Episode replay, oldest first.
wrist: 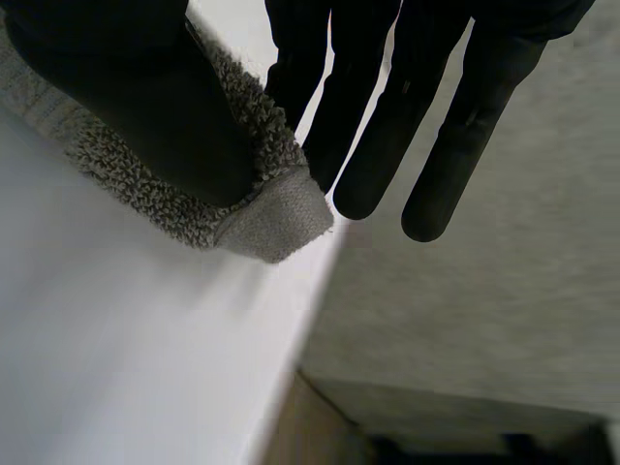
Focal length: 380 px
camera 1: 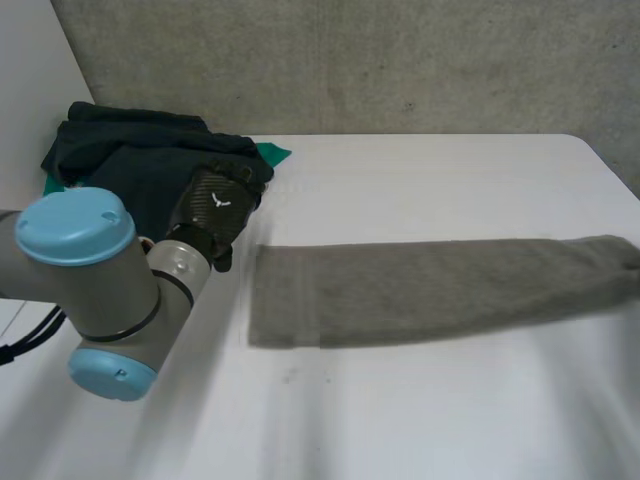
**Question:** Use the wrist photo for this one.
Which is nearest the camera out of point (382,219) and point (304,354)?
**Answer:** Point (382,219)

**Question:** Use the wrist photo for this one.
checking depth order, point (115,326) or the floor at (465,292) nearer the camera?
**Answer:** Point (115,326)

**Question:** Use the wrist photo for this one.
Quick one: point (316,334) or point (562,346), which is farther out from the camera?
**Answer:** Point (316,334)

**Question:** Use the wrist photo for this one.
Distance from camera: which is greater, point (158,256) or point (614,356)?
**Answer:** Point (614,356)

